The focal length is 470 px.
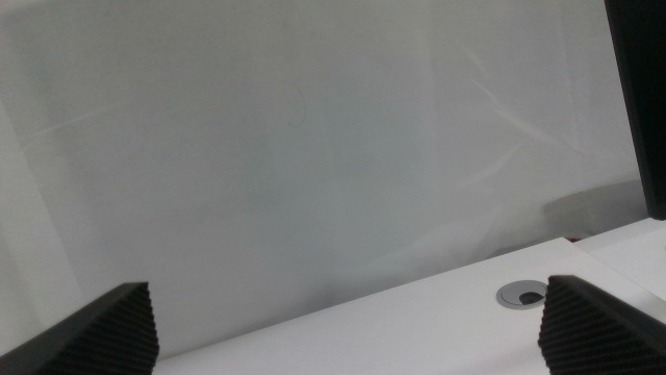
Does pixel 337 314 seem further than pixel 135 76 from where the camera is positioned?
Yes

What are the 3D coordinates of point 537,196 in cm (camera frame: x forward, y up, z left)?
(65.0, -0.9, -29.2)

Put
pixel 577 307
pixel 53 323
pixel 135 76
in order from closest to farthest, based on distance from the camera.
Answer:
pixel 577 307, pixel 135 76, pixel 53 323

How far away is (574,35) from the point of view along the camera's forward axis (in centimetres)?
60.9

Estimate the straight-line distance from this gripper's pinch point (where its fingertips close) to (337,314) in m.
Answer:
0.48

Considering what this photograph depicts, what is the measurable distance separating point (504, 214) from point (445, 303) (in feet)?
0.58

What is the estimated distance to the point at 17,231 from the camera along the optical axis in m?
0.53

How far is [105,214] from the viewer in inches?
21.45

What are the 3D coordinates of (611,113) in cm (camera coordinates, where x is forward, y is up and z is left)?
(64.4, 10.4, -38.9)

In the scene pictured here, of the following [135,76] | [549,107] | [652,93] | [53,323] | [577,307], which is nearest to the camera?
[577,307]

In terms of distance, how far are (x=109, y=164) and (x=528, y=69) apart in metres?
0.52

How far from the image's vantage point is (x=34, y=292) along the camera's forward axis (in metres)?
0.55

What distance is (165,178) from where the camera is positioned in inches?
21.55

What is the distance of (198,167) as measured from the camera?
0.55 metres

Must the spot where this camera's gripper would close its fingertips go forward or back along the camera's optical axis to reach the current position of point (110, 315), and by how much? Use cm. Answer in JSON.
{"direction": "back", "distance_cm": 1.9}

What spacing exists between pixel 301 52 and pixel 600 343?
49.4 centimetres

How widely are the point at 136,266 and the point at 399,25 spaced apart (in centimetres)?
42.4

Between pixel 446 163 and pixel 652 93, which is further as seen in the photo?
pixel 446 163

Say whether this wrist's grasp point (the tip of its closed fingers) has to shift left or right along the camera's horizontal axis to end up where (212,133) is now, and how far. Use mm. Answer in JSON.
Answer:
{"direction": "left", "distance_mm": 138}

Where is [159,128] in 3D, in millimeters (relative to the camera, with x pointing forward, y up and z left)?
(534, 69, 188)

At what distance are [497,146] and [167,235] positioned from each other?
436mm

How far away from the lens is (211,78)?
532 mm

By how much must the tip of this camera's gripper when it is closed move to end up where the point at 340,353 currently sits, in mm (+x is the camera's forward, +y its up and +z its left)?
(383, -142, -9)

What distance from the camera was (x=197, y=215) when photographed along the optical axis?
0.56 m

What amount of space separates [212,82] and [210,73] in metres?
0.01

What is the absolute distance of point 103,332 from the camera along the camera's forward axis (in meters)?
0.10

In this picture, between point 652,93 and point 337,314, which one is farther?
point 337,314
